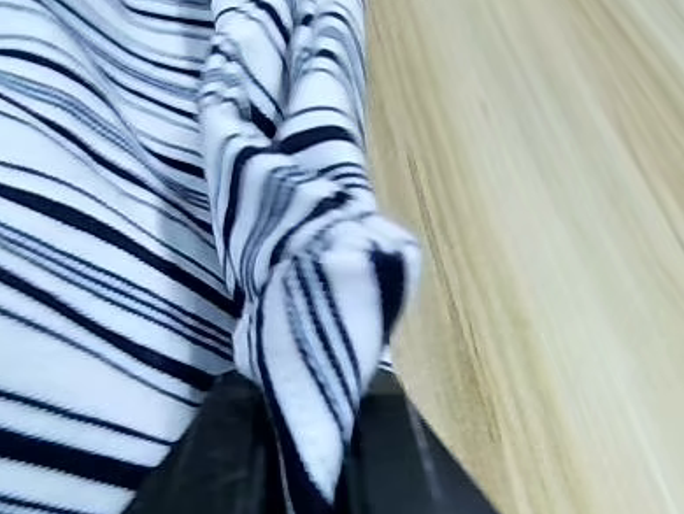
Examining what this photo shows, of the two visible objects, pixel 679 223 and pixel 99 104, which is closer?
pixel 99 104

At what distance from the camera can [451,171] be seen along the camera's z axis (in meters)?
0.205

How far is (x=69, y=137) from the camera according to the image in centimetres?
13.1

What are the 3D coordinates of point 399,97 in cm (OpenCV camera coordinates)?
(2.2, -6.2, 22.4)

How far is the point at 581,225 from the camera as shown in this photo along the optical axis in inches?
8.29

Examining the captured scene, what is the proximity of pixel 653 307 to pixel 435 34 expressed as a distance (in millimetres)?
158

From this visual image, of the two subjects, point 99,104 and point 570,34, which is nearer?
point 99,104

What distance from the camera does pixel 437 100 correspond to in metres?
0.233

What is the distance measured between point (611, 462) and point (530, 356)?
35 millimetres

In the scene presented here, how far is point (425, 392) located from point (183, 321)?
0.064 meters

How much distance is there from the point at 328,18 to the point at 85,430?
137 millimetres

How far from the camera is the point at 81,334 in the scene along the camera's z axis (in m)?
0.097

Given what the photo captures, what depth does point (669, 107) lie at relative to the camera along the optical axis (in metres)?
0.303

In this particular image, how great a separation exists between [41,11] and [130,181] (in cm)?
6.2

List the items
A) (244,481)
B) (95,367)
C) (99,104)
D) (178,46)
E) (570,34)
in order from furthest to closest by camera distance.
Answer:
(570,34), (178,46), (99,104), (95,367), (244,481)

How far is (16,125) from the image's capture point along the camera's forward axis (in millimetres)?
123

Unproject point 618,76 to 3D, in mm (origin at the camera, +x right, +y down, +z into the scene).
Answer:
(147, -94, 308)

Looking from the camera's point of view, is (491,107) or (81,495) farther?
(491,107)

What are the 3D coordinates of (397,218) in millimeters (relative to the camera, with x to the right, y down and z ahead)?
(18, -12, 176)

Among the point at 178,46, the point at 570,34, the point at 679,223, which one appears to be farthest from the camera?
the point at 570,34

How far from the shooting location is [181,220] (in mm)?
131

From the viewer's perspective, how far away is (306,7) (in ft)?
0.579

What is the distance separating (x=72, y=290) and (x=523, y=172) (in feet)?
0.574
